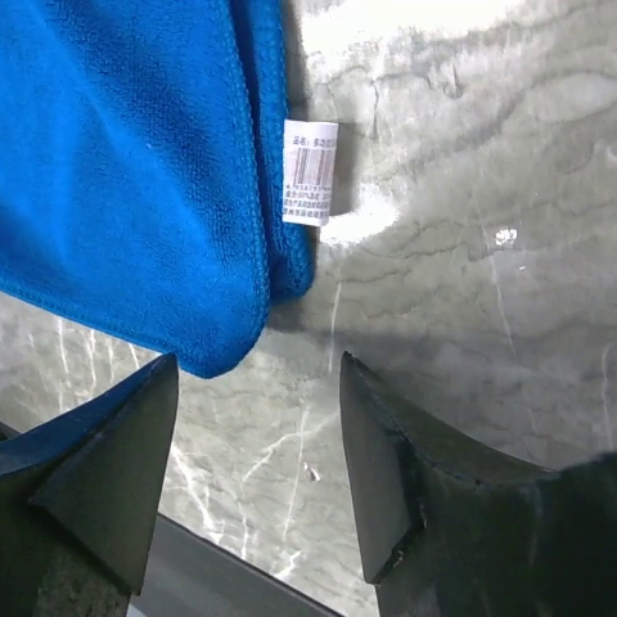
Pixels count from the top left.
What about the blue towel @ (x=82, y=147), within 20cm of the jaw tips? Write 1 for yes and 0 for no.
1
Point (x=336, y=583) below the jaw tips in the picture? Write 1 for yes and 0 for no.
1
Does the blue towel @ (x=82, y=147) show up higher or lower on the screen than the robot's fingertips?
higher
